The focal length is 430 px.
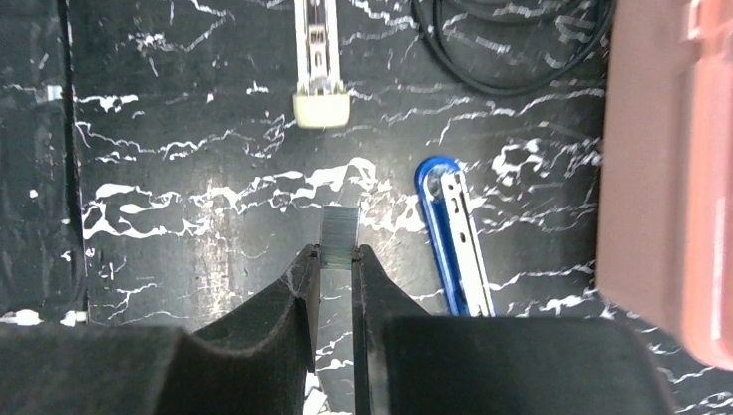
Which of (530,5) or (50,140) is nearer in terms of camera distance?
(50,140)

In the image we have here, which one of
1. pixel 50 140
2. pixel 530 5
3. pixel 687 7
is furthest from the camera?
pixel 530 5

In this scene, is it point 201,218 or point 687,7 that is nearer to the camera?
point 687,7

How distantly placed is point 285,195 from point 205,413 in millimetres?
281

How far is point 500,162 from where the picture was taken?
1.111 feet

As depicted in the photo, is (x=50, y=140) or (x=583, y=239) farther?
(x=583, y=239)

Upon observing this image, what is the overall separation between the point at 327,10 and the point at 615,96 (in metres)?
0.23

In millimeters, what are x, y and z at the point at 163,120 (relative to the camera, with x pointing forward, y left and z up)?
(312, 149, 64)

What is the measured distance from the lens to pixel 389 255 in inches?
13.02

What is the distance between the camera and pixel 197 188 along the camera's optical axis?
12.40 inches

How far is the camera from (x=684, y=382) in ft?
1.18

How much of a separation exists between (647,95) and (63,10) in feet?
1.35

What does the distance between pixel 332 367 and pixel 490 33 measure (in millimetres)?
284

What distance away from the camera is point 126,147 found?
30.9 cm

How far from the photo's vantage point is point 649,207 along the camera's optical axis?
27.7 cm

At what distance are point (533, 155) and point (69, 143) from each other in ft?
1.15

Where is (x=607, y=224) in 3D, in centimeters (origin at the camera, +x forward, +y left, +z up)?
(32.5, -18.0, -1.3)

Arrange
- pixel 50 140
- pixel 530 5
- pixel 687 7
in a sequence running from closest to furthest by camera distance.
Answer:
pixel 687 7 → pixel 50 140 → pixel 530 5

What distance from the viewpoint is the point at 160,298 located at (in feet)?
1.03

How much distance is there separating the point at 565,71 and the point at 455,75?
85 mm

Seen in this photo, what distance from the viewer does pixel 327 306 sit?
327 mm

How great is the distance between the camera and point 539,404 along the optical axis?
0.099 ft

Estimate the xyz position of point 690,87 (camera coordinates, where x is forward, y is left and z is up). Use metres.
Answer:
(0.243, -0.182, 0.068)
